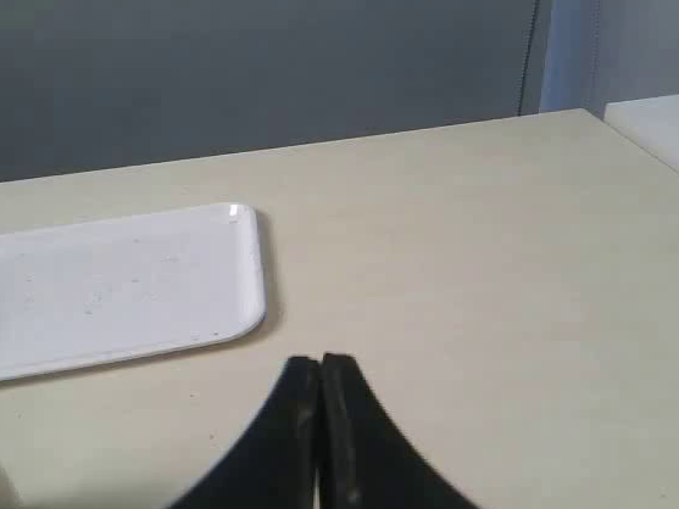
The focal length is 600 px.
Q: which of the surface at (38, 195) and the surface at (452, 264) does the camera see from farther away
A: surface at (38, 195)
Q: which of the surface at (467, 294) and the surface at (227, 35) does the camera see from farther away
A: surface at (227, 35)
Q: which of the surface at (224, 434) and the surface at (206, 119) does the camera see from farther away
A: surface at (206, 119)
